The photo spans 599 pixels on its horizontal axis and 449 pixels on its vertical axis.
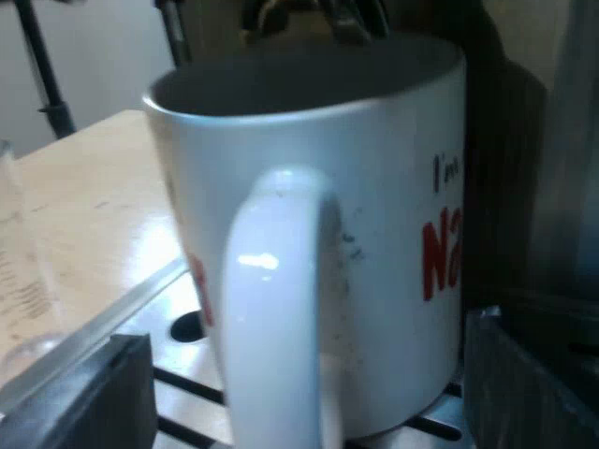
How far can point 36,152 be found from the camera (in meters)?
0.60

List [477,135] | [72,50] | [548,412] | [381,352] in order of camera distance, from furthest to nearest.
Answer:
[72,50] > [477,135] > [381,352] > [548,412]

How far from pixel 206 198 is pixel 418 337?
0.215ft

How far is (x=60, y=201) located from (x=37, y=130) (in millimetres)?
797

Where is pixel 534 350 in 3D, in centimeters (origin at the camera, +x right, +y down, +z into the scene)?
(3.7, 1.9, 9.5)

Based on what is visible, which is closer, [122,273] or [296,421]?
[296,421]

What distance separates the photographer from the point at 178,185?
137 millimetres

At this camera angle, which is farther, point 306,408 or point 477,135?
point 477,135

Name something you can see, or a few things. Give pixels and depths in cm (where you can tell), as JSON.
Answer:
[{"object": "measuring glass", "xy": [21, 281]}, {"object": "wooden table", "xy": [84, 207], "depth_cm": 46.2}, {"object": "mug", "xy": [374, 187], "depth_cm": 12.3}]

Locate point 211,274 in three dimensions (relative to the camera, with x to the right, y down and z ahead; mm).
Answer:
(-25, 10, 145)

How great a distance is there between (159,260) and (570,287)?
25.7 centimetres

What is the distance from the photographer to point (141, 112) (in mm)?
677

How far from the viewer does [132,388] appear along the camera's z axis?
10.0cm

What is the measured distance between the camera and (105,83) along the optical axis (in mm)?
1169

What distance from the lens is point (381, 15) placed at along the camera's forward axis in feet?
0.43

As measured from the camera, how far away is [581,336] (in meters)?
0.18

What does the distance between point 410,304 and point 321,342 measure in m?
0.02

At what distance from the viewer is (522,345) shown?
0.10 meters
